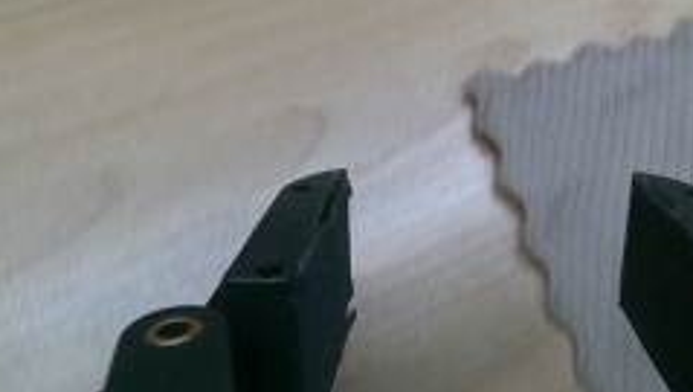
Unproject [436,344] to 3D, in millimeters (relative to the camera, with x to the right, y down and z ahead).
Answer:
(17, 28, 117)

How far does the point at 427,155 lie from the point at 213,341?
0.08 m

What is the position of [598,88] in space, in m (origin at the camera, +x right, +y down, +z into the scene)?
(0.059, -0.025, 0.140)

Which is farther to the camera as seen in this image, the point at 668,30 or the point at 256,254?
the point at 668,30

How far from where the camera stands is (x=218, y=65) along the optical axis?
0.467ft

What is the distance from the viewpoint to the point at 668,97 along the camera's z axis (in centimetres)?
13.9

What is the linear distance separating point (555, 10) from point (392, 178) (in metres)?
0.06

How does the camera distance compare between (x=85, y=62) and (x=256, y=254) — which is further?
(x=85, y=62)

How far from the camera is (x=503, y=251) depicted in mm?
124

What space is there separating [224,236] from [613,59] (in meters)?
0.10

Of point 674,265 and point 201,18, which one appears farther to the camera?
point 201,18

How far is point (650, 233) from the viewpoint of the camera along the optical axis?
0.08 meters

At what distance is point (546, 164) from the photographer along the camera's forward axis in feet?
0.43

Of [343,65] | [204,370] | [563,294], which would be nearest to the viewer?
[204,370]

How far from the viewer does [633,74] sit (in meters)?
0.14

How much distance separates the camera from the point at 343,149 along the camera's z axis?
0.439ft

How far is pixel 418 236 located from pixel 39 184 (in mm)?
75

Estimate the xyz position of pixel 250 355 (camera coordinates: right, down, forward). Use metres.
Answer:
(-0.011, 0.018, 0.074)

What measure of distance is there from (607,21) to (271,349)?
0.393ft

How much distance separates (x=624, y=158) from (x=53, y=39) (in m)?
0.13

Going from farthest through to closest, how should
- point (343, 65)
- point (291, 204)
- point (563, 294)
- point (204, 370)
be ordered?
point (343, 65)
point (563, 294)
point (291, 204)
point (204, 370)

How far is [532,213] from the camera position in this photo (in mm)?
127

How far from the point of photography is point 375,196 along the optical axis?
0.13m
